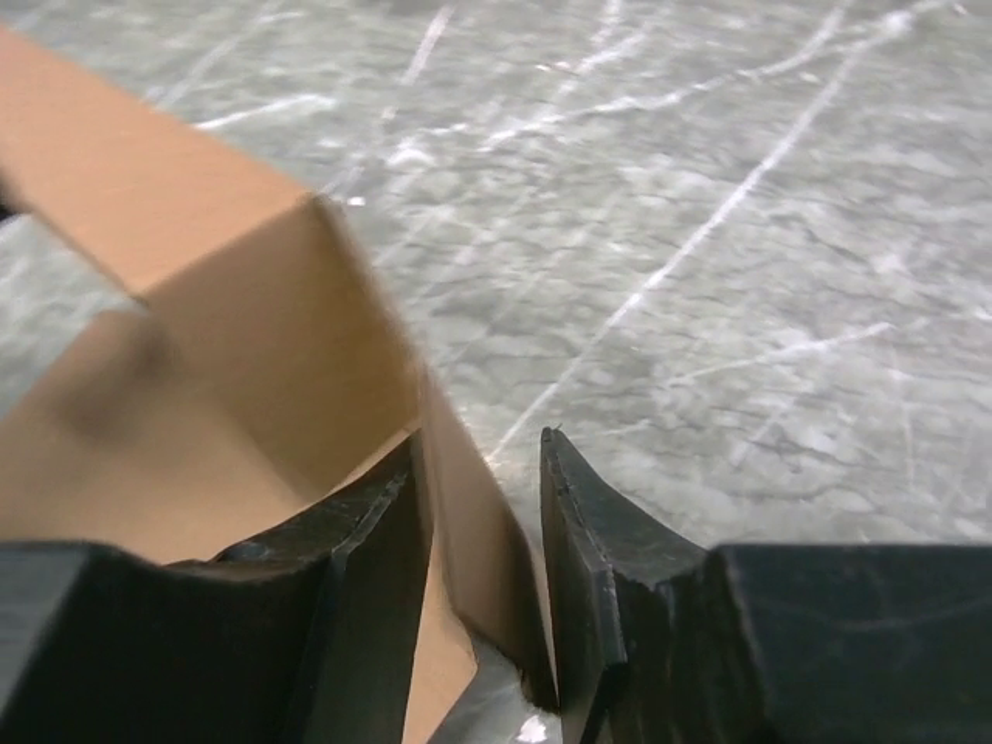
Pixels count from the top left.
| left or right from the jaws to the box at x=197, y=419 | left |
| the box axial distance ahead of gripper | 0.06 m |
